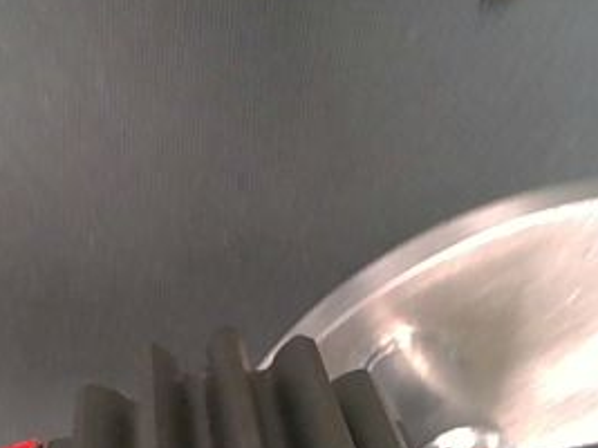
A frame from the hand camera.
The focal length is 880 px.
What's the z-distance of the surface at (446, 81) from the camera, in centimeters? Depth: 13 centimeters.
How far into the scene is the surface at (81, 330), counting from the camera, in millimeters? 137 millimeters, roughly.
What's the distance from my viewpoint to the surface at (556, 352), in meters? That's 0.14 meters.
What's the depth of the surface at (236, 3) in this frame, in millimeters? Estimated at 122 millimeters.
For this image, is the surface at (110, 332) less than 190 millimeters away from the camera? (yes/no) yes
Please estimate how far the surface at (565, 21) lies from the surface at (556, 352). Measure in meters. approx 0.05 meters
